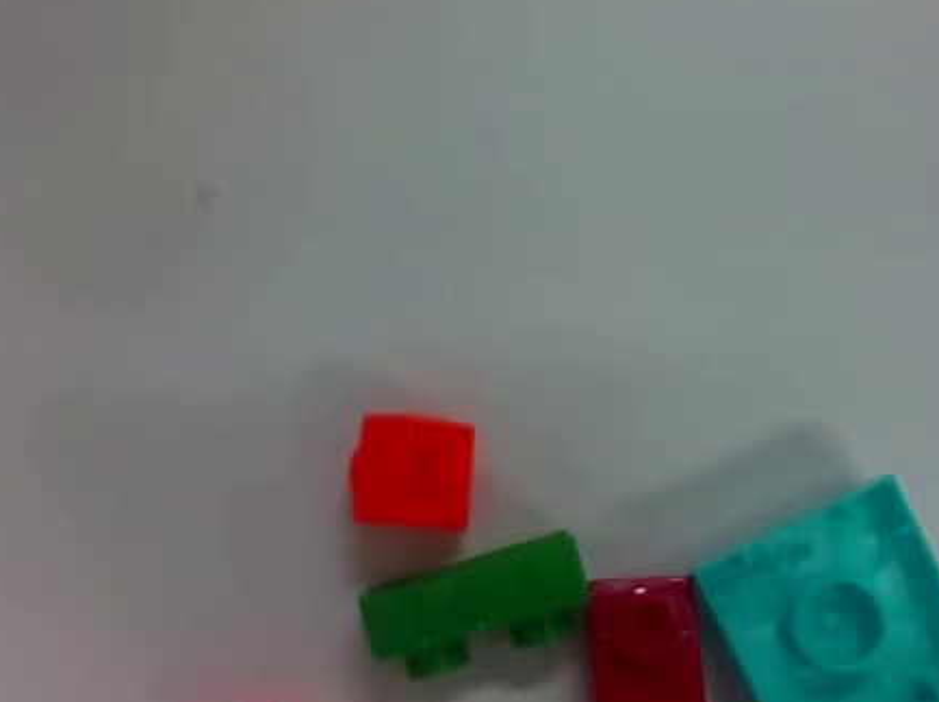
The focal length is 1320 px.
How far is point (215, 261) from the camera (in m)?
0.204
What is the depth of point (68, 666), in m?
0.196
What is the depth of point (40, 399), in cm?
20.1
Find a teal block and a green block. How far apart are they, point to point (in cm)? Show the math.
Teal block: at (840, 622), depth ≈ 18.7 cm
Green block: at (471, 599), depth ≈ 18.3 cm
Offset across the image ≈ 5.2 cm
Depth offset = 18.7 - 18.3 = 0.4 cm
Total distance = √(offset across the image² + depth offset²) = √(5.2² + 0.4²) = 5.2 cm
